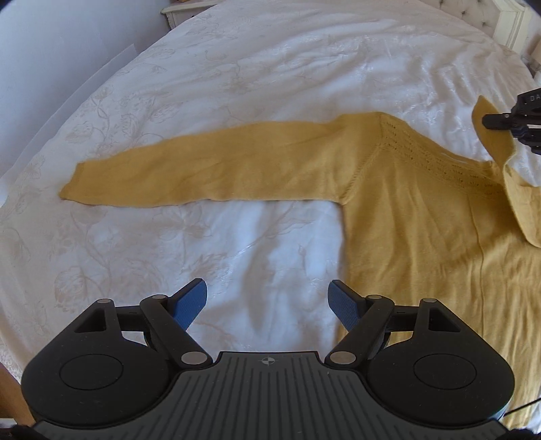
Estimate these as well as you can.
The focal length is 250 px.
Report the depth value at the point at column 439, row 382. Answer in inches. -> About 1.7 in
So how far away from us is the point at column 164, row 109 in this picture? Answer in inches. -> About 14.8 in
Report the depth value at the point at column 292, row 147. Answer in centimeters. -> About 33.3 cm
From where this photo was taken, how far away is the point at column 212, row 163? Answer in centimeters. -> About 32.5 cm
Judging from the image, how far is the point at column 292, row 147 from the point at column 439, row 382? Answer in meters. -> About 0.324 m
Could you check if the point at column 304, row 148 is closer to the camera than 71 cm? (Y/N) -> Y
